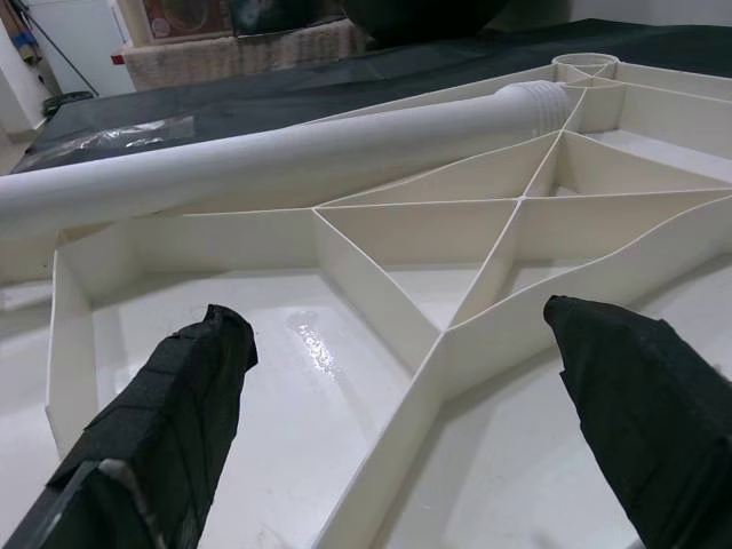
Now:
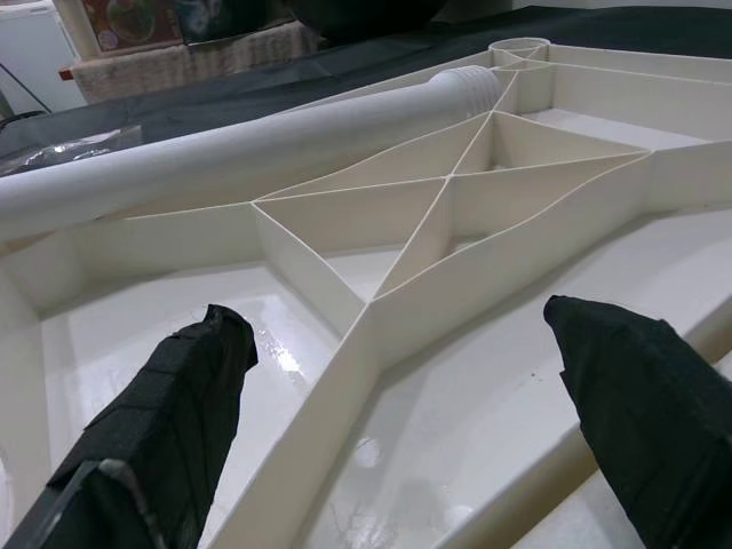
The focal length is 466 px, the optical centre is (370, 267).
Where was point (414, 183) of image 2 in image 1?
[484, 202]
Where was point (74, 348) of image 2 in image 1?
[126, 344]
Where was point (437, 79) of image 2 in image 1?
[504, 93]
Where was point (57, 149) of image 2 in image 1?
[111, 134]
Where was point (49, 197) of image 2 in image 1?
[112, 188]
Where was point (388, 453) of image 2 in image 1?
[453, 494]
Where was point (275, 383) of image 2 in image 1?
[330, 403]
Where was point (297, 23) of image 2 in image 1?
[347, 21]
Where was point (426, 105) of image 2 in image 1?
[491, 119]
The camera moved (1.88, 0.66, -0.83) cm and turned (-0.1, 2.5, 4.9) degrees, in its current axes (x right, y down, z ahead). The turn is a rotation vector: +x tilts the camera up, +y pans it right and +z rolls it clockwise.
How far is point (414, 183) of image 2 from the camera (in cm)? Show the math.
Same point in image 1: (484, 202)
Lens distortion: small
With the camera's turn undone = (484, 202) rotated by (0.1, -2.5, -4.9) degrees = (457, 193)
Disparity in x = 457 − 414 = 43 px
Pixels from centre = 457 − 370 = 87 px
Depth = (focal length × move right − pixels from centre × move ahead) / disparity = (466 × 1.88 − 87 × (-0.83)) / 43 = (876.08 − (-72.21)) / 43 = 948.29 / 43 = 22.1 cm
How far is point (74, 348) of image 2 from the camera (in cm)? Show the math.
Same point in image 1: (126, 344)
Lens distortion: small
With the camera's turn undone = (126, 344) rotated by (0.1, -2.5, -4.9) degrees = (107, 367)
Disparity in x = 107 − 74 = 33 px
Pixels from centre = 107 − 370 = -263 px
Depth = (focal length × move right − pixels from centre × move ahead) / disparity = (466 × 1.88 − (-263) × (-0.83)) / 33 = (876.08 − 218.29) / 33 = 657.79 / 33 = 19.9 cm
